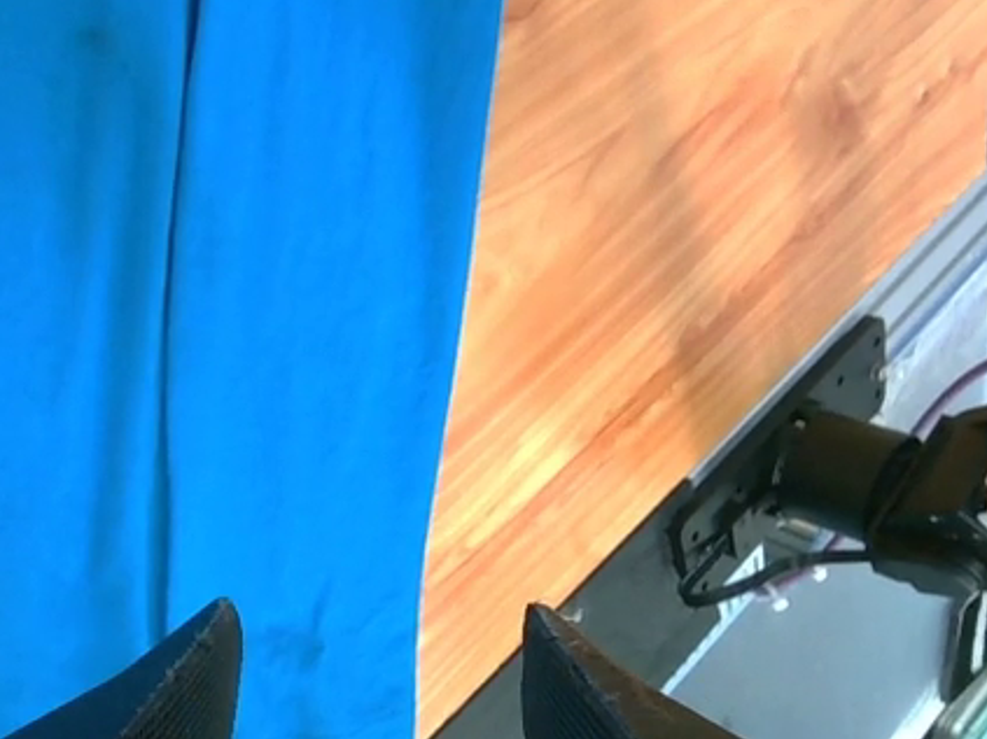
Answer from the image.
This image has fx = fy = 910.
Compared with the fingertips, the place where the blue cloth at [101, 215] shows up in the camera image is higher.
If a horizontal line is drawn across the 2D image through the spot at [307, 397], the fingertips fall below it.
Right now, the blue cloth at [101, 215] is 15 centimetres from the gripper tips.
